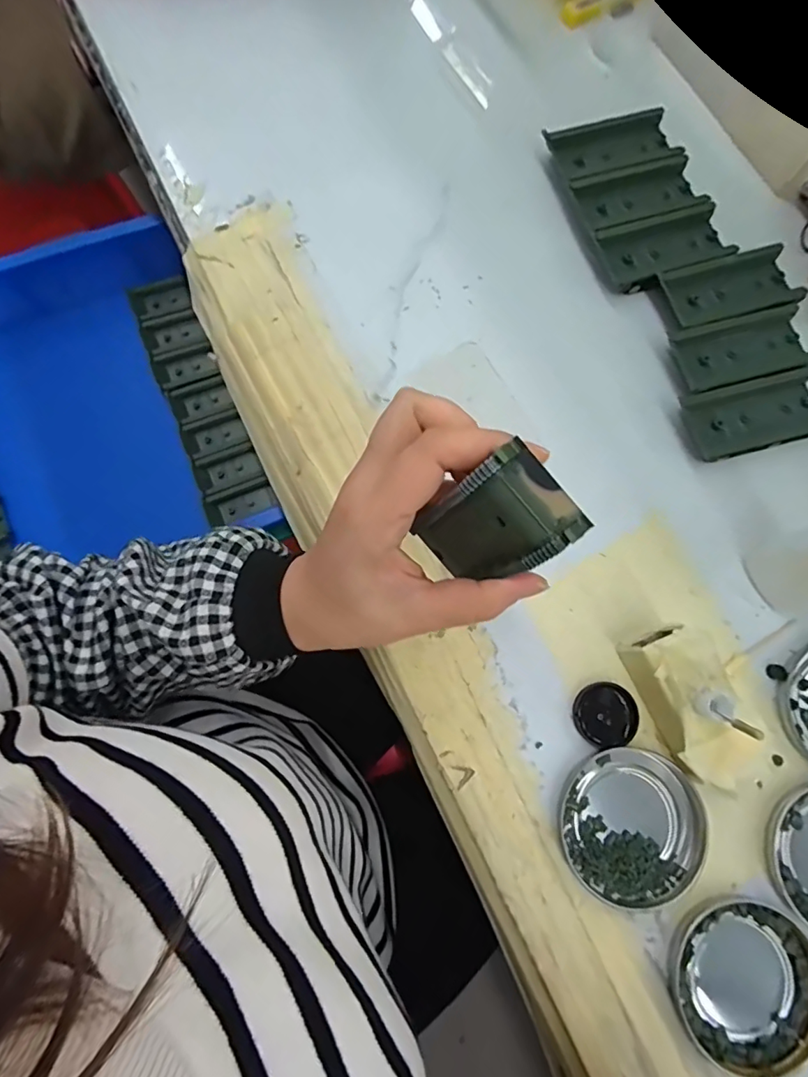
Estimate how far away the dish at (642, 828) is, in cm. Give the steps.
Opposite edges: (633, 748), (633, 910)
Real size ≈ 9.0 cm
Apparent size = 910 − 748 = 162 px
Focal length ≈ 510 px
Depth = focal length × real size ÷ apparent size = 510 × 9.0 ÷ 162 = 28.3 cm
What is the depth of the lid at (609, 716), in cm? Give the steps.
Opposite edges: (604, 681), (604, 751)
Real size ≈ 4.0 cm
Apparent size = 751 − 681 = 70 px
Depth = focal length × real size ÷ apparent size = 510 × 4.0 ÷ 70 = 29.1 cm
